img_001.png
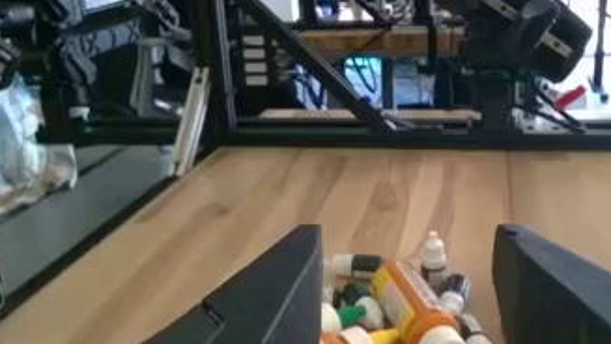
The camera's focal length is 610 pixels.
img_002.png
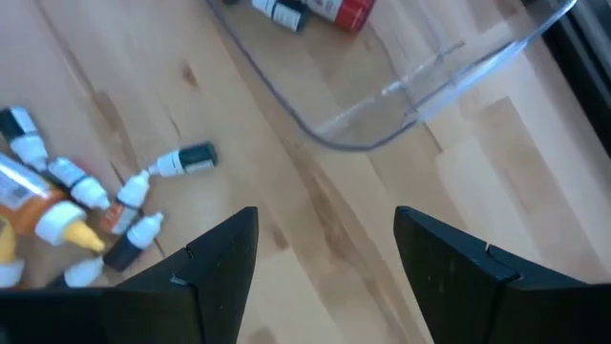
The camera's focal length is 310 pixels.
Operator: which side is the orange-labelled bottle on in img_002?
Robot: left
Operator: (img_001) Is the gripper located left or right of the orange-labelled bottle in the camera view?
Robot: left
